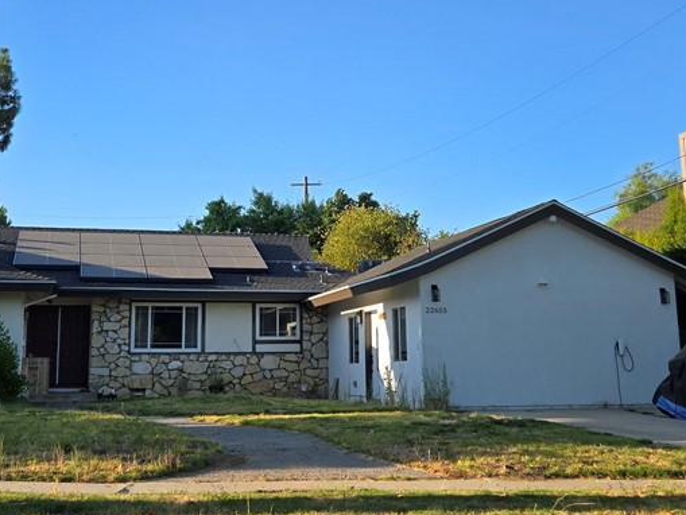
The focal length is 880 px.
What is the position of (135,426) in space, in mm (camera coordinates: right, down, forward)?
(-3050, 2469, 12919)

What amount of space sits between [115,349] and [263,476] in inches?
561

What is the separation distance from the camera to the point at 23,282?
64.0 ft

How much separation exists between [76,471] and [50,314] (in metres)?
15.0

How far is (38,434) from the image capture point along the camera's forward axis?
11565mm

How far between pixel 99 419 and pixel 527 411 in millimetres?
8524

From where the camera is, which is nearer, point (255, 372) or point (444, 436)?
point (444, 436)

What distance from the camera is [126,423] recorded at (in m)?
13.4

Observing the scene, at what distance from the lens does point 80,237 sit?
25.5 metres

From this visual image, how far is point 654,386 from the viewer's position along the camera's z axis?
1970cm

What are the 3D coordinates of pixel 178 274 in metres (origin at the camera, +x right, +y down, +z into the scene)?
(-4.35, 0.43, 23.10)

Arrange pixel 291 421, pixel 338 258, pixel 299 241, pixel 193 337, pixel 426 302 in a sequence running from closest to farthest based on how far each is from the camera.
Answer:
pixel 291 421, pixel 426 302, pixel 193 337, pixel 299 241, pixel 338 258

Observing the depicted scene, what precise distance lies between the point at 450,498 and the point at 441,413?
8.22 meters

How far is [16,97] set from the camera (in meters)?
41.3

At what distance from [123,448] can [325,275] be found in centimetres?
1529

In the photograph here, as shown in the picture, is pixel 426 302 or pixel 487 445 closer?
pixel 487 445

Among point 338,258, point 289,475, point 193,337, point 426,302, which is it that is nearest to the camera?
point 289,475

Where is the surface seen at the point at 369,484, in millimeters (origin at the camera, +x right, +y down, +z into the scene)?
(240, 2101, 8311)

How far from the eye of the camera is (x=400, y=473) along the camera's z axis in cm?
904

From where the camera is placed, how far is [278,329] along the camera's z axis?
23.7 meters

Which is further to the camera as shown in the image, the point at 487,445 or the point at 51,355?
the point at 51,355

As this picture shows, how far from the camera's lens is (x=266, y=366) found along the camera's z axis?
76.5 ft

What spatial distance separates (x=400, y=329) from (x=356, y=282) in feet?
4.79
